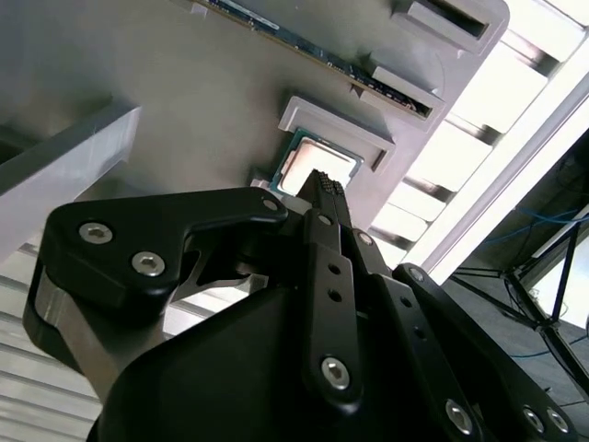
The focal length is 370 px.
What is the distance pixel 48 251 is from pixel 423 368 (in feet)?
0.257

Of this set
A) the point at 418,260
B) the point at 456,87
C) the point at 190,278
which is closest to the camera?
the point at 190,278

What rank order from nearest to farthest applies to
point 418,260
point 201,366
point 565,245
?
1. point 201,366
2. point 418,260
3. point 565,245

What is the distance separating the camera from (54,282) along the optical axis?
0.073 m

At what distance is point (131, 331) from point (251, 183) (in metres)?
0.131

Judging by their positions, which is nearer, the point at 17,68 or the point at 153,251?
the point at 153,251

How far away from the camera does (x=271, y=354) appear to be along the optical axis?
7.0 centimetres

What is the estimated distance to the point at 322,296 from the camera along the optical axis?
81mm

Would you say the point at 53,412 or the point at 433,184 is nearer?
the point at 433,184

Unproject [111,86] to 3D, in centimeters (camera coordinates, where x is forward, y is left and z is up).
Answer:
(18.1, 9.1, 6.6)

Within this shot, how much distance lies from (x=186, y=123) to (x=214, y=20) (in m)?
0.052

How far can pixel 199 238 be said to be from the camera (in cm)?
9.4

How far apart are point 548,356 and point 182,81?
1.935 meters

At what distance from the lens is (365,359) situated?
0.079 metres

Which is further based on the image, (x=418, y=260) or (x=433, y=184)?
(x=418, y=260)

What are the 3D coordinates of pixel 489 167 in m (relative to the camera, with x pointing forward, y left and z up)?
(0.204, -0.110, 0.029)

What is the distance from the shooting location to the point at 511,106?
0.185 m

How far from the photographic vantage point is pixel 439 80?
0.568 ft

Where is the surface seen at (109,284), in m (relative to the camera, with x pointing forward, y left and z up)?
(0.067, 0.034, -0.012)

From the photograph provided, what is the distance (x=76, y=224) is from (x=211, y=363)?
0.132 ft

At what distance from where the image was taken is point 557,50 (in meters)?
0.171

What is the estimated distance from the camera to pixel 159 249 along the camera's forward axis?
7.8 cm

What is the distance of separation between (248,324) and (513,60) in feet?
0.595
